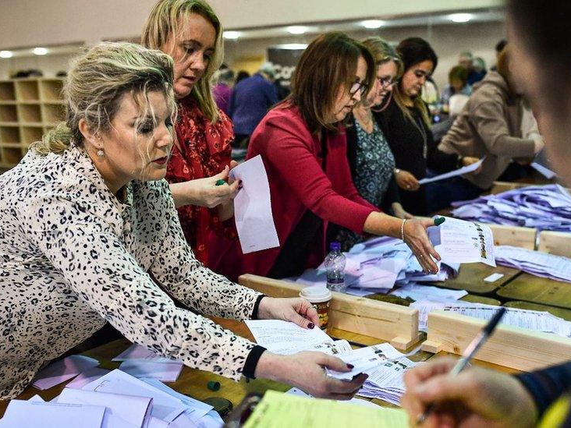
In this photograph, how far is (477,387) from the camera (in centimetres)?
67

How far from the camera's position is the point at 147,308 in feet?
3.98

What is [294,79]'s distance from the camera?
2346 mm

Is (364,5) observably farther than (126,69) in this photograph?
Yes

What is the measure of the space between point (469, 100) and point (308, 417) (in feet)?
10.2

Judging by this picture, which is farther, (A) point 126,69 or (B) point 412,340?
(B) point 412,340

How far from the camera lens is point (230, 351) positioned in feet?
4.03

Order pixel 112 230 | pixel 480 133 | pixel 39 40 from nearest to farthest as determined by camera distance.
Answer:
pixel 112 230, pixel 480 133, pixel 39 40

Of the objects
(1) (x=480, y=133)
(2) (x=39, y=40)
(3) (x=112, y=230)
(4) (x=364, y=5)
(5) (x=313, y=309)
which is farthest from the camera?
(2) (x=39, y=40)

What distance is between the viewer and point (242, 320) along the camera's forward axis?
166 centimetres

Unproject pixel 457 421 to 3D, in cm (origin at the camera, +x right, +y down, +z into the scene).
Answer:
(19, 23, 67)

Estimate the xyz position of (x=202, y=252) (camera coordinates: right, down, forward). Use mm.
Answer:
(-295, 136, 2189)

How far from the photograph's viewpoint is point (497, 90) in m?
3.42

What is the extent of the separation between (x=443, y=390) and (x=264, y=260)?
1672mm

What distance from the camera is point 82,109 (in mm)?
1375

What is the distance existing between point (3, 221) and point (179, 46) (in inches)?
35.8

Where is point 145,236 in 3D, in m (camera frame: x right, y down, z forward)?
(-0.37, 0.06, 1.63)

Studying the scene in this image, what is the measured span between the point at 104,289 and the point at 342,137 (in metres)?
1.49

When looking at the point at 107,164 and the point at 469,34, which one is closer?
the point at 107,164

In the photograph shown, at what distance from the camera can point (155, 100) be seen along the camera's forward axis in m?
1.41

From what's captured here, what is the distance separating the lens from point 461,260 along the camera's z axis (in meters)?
1.86

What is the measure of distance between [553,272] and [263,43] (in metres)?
4.79

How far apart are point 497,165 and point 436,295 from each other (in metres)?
1.82
